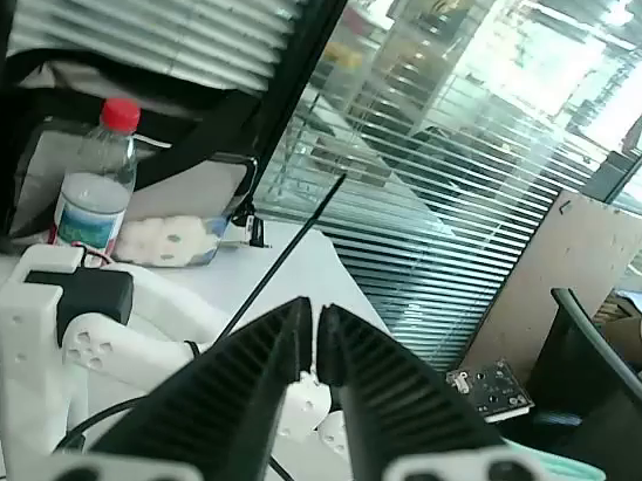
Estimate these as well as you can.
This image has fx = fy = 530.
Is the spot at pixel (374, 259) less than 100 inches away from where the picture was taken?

Yes.

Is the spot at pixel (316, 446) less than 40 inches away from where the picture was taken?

Yes.

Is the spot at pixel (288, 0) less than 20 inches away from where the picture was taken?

No.

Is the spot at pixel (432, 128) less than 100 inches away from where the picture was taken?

Yes.

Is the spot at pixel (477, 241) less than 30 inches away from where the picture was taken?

No.

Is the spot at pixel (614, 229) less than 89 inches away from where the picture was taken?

Yes.

